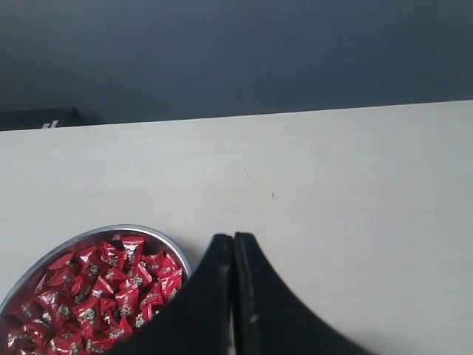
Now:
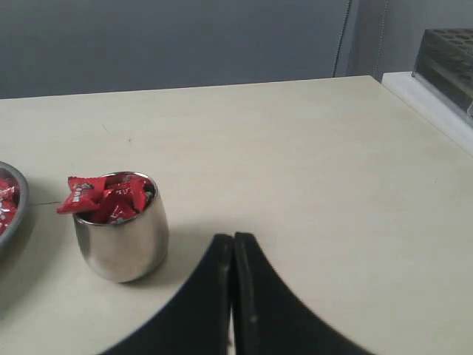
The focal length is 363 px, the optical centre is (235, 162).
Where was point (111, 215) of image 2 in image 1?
out of view
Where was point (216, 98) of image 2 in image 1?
[360, 133]
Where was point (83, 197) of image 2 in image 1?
hidden
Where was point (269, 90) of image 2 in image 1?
[423, 121]
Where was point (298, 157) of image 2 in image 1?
[466, 244]
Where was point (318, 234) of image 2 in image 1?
out of view
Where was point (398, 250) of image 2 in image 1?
out of view
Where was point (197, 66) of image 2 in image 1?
[329, 61]
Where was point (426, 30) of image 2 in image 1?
out of view
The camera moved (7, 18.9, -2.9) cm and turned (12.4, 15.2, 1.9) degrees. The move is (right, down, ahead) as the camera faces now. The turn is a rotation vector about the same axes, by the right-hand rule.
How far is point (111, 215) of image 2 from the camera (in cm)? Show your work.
In image 1: out of view, so can't triangulate
Estimated depth ≈ 28.7 cm
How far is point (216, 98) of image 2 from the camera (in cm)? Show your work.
In image 1: (360, 133)
Lens distortion: small
With the camera's turn undone = (360, 133) rotated by (-12.4, -15.2, -1.9) degrees = (259, 209)
Shift in y = 209 - 98 = 111 px
Pixels from centre = 209 - 162 = 47 px
Depth = (focal length * move down - pixels from centre * move ahead) / shift = (363 * 18.9 - 47 * (-2.9)) / 111 = (6860.7 - (-136.3)) / 111 = 6997 / 111 = 63.0 cm
